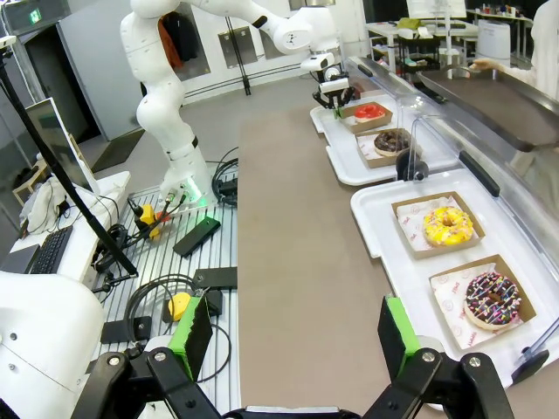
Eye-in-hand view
- the depth at the point at (x=514, y=240)?
A: 27cm
B: 79cm
C: 47cm
- C
- How far into the scene is the point at (x=14, y=155), counting from the camera?
A: 143cm
B: 222cm
C: 59cm
D: 92cm
- B
- How much depth separates the point at (x=127, y=223) from the point at (x=519, y=35)?
A: 192cm
B: 135cm
- A
